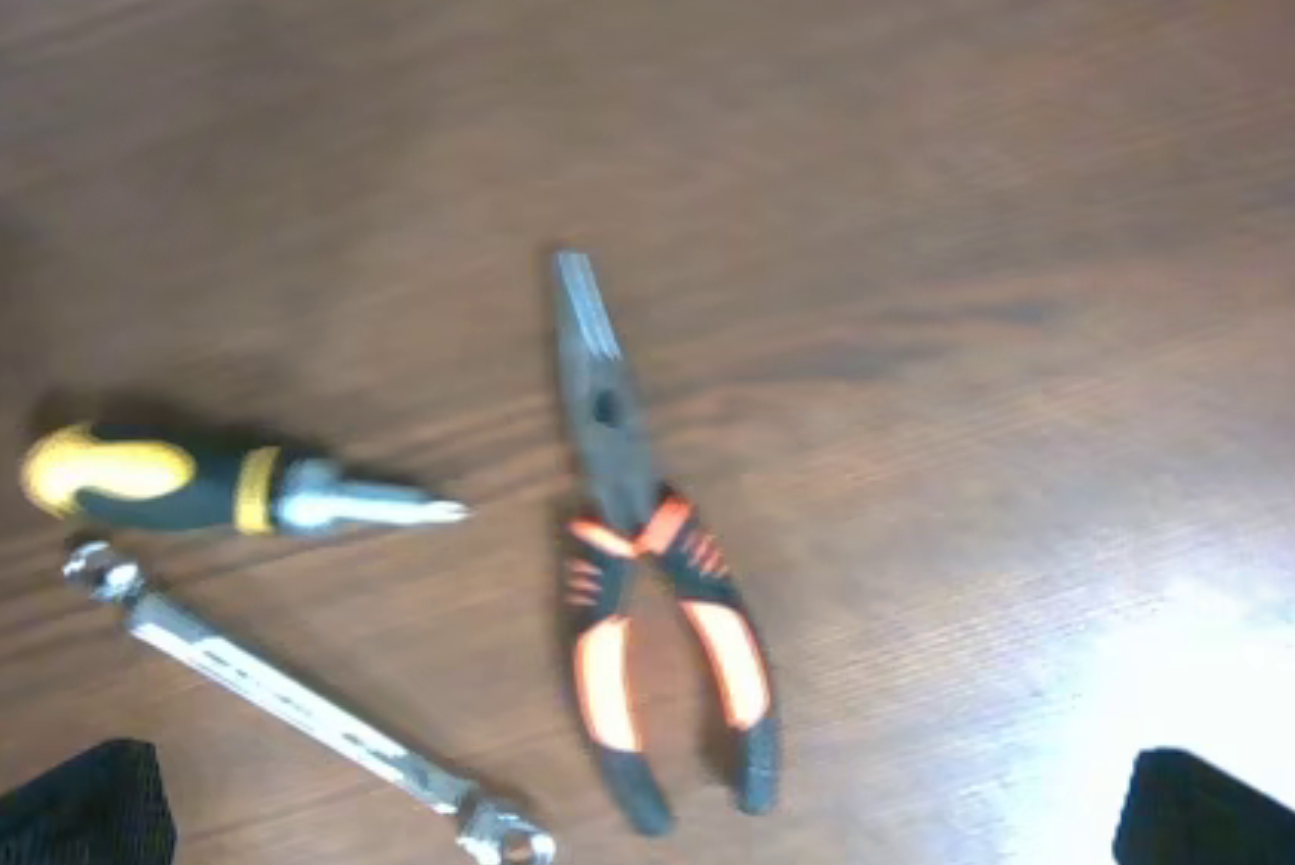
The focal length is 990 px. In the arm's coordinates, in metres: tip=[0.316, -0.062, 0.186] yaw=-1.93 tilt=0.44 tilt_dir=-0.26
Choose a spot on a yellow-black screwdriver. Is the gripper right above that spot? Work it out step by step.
Yellow-black screwdriver: at (138, 478)
Going straight down, the gripper lands at: (675, 567)
Gap right in the picture: about -0.145 m
Gap up in the picture: about 0.025 m
Picture right, in the arm's axes = (cos(yaw), sin(yaw)) = (cos(-1.93), sin(-1.93)) = (-0.352, -0.936)
Picture up, in the arm's axes = (-sin(yaw), cos(yaw)) = (0.936, -0.352)
Move = gap right * picture right + gap up * picture up = -0.145 * (-0.352, -0.936) + 0.025 * (0.936, -0.352) = (0.074, 0.127) m
Target = tip + move = (0.316, -0.062) + (0.074, 0.127) = (0.390, 0.065) m
Length of the move = sqrt(0.074^2 + 0.127^2) = 0.147 m
Lined up (within 0.02 m)? 0.147 >= 0.02, so no
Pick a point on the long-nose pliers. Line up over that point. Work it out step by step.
Long-nose pliers: at (645, 527)
Going straight down, the gripper lands at: (675, 567)
Gap right in the picture: about -0.007 m
Gap up in the picture: about 0.011 m
Picture right, in the arm's axes = (cos(yaw), sin(yaw)) = (cos(-1.93), sin(-1.93)) = (-0.352, -0.936)
Picture up, in the arm's axes = (-sin(yaw), cos(yaw)) = (0.936, -0.352)
Move = gap right * picture right + gap up * picture up = -0.007 * (-0.352, -0.936) + 0.011 * (0.936, -0.352) = (0.013, 0.003) m
Target = tip + move = (0.316, -0.062) + (0.013, 0.003) = (0.329, -0.059) m
Length of the move = sqrt(0.013^2 + 0.003^2) = 0.013 m
Lined up already (within 0.02 m)? 0.013 < 0.02, so yes
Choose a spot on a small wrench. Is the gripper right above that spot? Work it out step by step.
Small wrench: at (505, 839)
Going straight down, the gripper lands at: (675, 567)
Gap right in the picture: about -0.050 m
Gap up in the picture: about -0.083 m
Picture right, in the arm's axes = (cos(yaw), sin(yaw)) = (cos(-1.93), sin(-1.93)) = (-0.352, -0.936)
Picture up, in the arm's axes = (-sin(yaw), cos(yaw)) = (0.936, -0.352)
Move = gap right * picture right + gap up * picture up = -0.050 * (-0.352, -0.936) + (-0.083) * (0.936, -0.352) = (-0.060, 0.076) m
Target = tip + move = (0.316, -0.062) + (-0.060, 0.076) = (0.256, 0.014) m
Length of the move = sqrt((-0.060)^2 + 0.076^2) = 0.097 m
Lined up (within 0.02 m)? 0.097 >= 0.02, so no
